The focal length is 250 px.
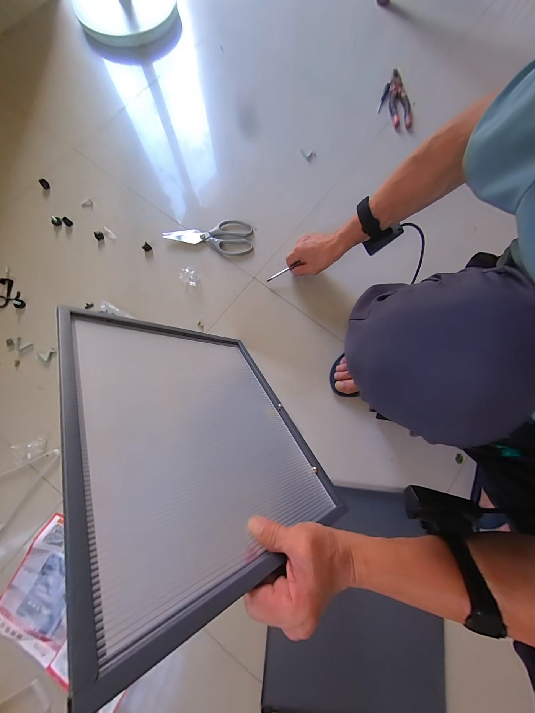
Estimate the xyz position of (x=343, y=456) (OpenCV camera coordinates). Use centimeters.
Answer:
(15.7, 20.5, 50.8)

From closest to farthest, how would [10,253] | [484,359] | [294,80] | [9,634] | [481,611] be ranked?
[484,359]
[481,611]
[9,634]
[10,253]
[294,80]

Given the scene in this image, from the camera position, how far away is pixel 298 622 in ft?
0.657

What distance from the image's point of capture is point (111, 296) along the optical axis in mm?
564

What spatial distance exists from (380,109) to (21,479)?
125.1cm

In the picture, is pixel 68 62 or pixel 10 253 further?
pixel 68 62

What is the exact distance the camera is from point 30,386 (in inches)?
20.59

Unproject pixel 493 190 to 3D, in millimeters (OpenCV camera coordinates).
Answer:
(233, -171, 254)

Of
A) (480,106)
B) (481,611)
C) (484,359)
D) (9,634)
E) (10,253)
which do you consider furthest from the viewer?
(10,253)

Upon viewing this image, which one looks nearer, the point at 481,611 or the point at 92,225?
the point at 481,611

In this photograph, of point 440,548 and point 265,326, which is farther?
point 265,326

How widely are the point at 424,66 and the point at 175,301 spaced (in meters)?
1.109

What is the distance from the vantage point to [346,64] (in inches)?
36.30

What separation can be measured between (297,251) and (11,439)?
68.9 centimetres

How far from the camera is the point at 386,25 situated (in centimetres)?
84.5

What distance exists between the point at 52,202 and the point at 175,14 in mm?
637

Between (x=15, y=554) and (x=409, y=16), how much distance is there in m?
1.877

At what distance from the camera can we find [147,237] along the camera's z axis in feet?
1.935

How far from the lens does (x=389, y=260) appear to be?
58.0cm

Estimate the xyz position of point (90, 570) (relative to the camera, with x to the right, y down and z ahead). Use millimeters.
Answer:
(-121, 146, 168)

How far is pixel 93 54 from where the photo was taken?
2.344 feet

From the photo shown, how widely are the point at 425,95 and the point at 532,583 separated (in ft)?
4.357

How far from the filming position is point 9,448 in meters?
0.485
